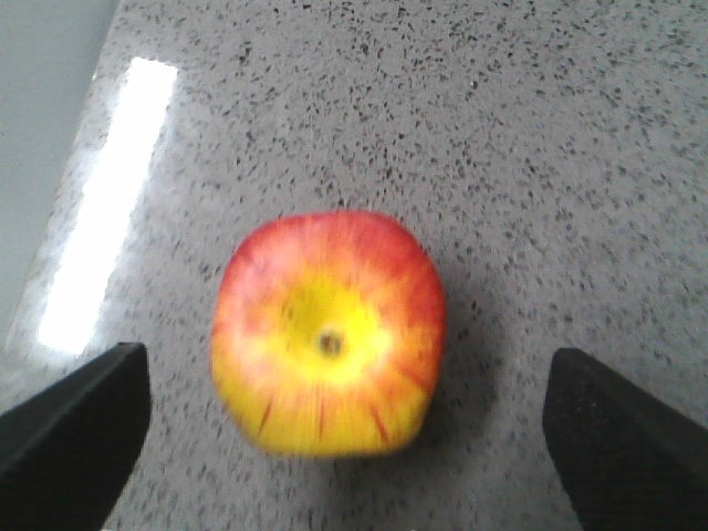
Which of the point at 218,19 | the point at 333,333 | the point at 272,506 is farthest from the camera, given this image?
the point at 218,19

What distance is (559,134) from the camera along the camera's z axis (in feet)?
0.706

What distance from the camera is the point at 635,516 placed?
80mm

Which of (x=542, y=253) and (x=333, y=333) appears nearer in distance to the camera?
(x=333, y=333)

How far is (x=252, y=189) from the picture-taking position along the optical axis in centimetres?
21.2

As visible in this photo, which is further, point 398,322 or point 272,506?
point 272,506

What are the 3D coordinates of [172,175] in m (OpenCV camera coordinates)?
(-0.070, -0.028, 0.212)

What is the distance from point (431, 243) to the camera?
8.22 inches

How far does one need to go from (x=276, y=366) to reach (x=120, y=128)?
12.8 centimetres

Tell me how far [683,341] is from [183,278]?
0.619 feet

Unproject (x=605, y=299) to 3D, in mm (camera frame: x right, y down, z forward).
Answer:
(95, 20, 207)

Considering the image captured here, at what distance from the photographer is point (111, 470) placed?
9.6 centimetres

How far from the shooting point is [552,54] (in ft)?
0.722

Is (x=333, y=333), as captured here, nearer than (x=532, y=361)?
Yes

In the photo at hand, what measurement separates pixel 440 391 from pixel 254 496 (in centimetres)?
7.7

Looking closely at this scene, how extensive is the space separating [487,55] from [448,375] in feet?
0.416

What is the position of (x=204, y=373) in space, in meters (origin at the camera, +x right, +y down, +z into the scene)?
(-0.055, 0.047, 0.203)

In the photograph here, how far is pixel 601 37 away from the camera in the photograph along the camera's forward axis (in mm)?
221

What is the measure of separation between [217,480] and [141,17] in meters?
0.181

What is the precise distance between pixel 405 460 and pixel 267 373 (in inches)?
3.38

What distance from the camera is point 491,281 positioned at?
0.681 feet

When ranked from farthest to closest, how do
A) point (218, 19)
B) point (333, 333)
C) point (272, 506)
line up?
point (218, 19)
point (272, 506)
point (333, 333)

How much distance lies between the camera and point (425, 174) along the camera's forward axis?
8.36 inches
